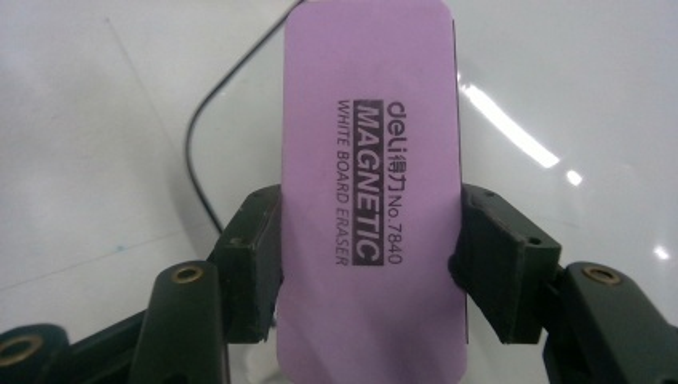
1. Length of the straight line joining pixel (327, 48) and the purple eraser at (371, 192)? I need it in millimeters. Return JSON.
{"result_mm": 39}
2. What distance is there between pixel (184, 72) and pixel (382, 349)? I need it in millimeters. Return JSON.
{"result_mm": 242}
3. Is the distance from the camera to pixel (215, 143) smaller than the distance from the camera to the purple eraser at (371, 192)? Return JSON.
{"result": false}
